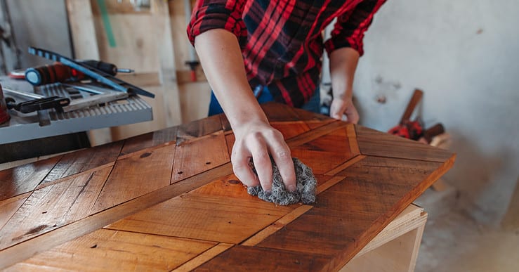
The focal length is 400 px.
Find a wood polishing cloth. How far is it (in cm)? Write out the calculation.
Position in the image: (284, 193)
Edge pixels: (249, 194), (316, 180)
Size in the image = √((316 − 249)² + (194 − 180)²) = 68 px
Actual size ≈ 10.5 cm
Distance = focal length × actual size / size in the image = 400 × 10.5 / 68 = 61.8 cm
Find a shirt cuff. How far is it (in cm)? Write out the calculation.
Position in the image: (217, 22)
Edge pixels: (191, 20), (244, 24)
Size in the image = √((244 − 191)² + (24 − 20)²) = 53 px
Actual size ≈ 10.0 cm
Distance = focal length × actual size / size in the image = 400 × 10.0 / 53 = 75.5 cm
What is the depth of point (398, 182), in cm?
68.1
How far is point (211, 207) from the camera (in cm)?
60.0
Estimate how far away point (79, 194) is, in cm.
62.5
